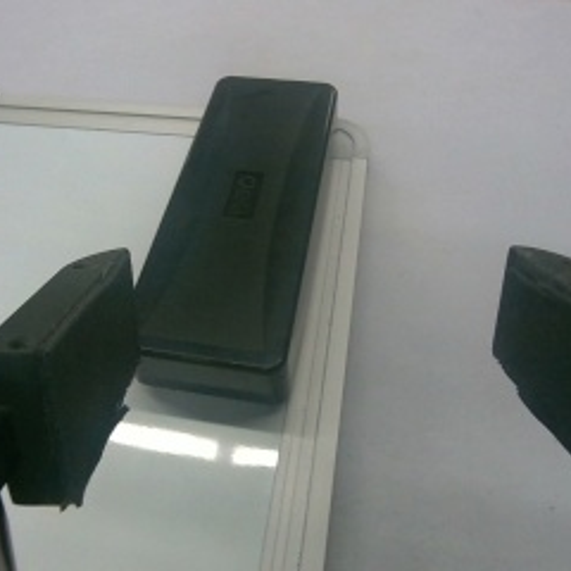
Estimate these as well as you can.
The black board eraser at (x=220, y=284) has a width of 4.9 cm.
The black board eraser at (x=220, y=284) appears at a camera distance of 15.7 cm.
